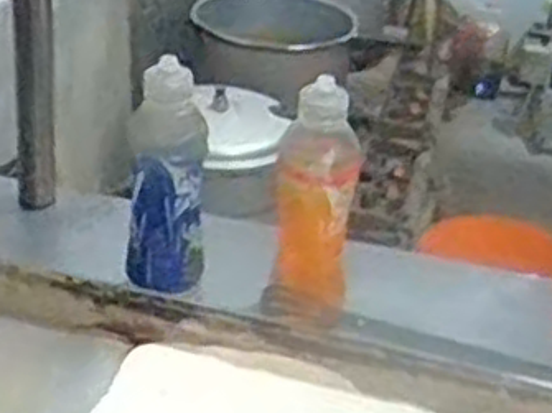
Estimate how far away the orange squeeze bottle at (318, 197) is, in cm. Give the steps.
Edges: (331, 75), (299, 316)
Actual size ≈ 20.7 cm
Size in pixels = sqrt((331 - 299)^2 + (316 - 75)^2) = 243 px
Focal length ≈ 1050 px
Distance = focal length * actual size / size in pixels = 1050 * 20.7 / 243 = 89.4 cm
